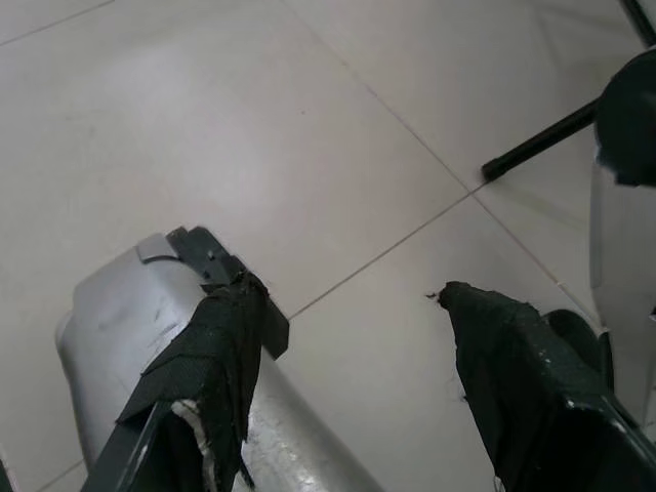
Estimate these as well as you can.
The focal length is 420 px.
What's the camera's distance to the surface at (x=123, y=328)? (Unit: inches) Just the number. 5.9
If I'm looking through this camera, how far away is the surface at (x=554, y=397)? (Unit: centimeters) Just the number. 6.2
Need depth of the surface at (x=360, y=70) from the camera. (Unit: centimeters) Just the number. 65.4
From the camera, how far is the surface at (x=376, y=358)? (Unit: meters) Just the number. 0.502
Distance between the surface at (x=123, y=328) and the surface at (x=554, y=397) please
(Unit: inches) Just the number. 5.4
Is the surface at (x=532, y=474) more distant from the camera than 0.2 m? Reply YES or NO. NO
